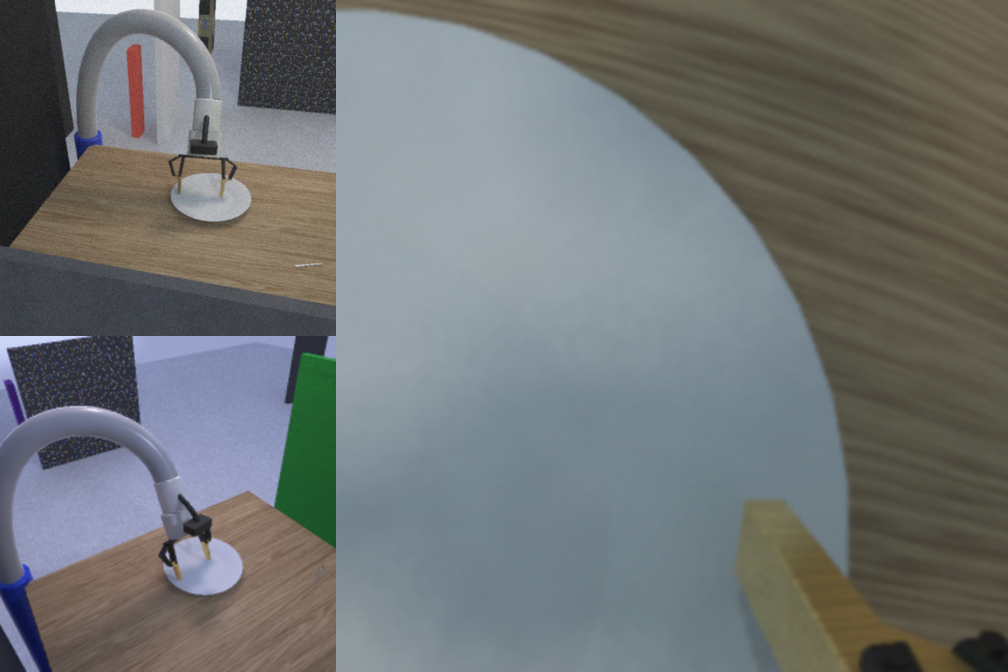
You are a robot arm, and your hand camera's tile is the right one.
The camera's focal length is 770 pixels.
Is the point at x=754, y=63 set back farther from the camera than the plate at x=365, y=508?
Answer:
yes
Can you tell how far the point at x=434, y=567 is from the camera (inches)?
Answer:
It's 5.1 inches away.
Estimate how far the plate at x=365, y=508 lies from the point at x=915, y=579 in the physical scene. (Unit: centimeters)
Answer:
It comes to 12.0 centimeters.
